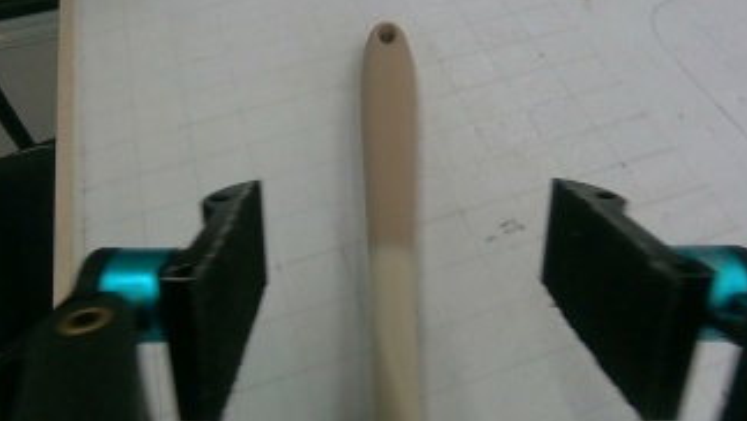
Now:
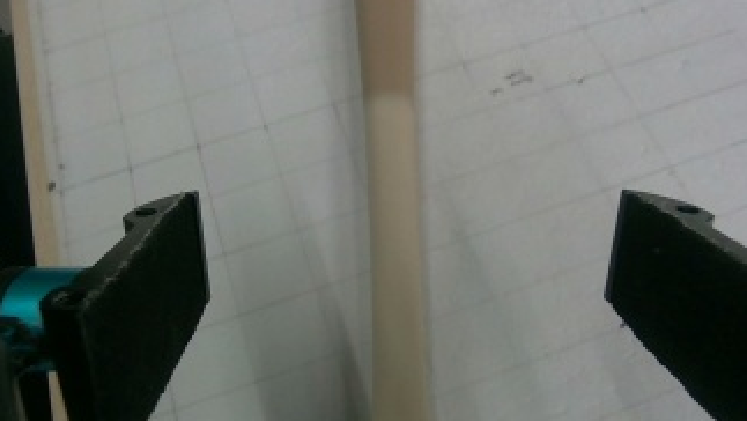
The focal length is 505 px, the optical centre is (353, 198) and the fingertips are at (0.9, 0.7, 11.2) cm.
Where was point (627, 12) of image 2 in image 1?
[609, 166]
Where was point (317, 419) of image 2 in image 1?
out of view
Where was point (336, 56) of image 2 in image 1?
[344, 202]
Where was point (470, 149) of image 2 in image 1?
[467, 294]
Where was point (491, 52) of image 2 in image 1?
[486, 201]
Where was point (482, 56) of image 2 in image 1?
[478, 205]
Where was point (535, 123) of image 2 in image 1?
[528, 270]
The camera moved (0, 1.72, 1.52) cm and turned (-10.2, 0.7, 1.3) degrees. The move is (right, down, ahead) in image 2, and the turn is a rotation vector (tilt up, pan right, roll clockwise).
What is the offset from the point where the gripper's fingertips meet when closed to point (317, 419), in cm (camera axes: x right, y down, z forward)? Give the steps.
Same point in image 1: out of view, so can't triangulate
Depth ≈ 13.7 cm
Right of the camera = (x - centre x) · depth / focal length = (317 - 353) · 13.7 / 505 = -1.0 cm
Down from the camera = (y - centre y) · depth / focal length = (419 - 198) · 13.7 / 505 = 6.0 cm
Offset = (right, down, depth) - fingertips = (-1.0, 6.0, 13.7) - (0.9, 0.7, 11.2) = (-1.9, 5.3, 2.5) cm
Would the fingertips close on that exact spot? no
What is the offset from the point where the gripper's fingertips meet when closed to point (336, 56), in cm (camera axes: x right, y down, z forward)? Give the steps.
Same point in image 1: (344, 202)
Lens distortion: small
Without the rotation = (344, 202) rotated by (10.2, -0.7, -1.3) degrees = (337, 112)
Disparity in y = 112 - 56 = 56 px
Pixels from centre = 112 - 198 = -86 px
Depth = (focal length · move down - pixels from centre · move ahead) / disparity = (505 · 1.72 - (-86) · 1.52) / 56 = (868.6 - (-130.72)) / 56 = 999.32 / 56 = 17.8 cm
Right of the camera = (x - centre x) · depth / focal length = (336 - 353) · 17.8 / 505 = -0.6 cm
Down from the camera = (y - centre y) · depth / focal length = (56 - 198) · 17.8 / 505 = -5.0 cm
Offset = (right, down, depth) - fingertips = (-0.6, -5.0, 17.8) - (0.9, 0.7, 11.2) = (-1.5, -5.7, 6.6) cm
Would the fingertips close on that exact spot? no
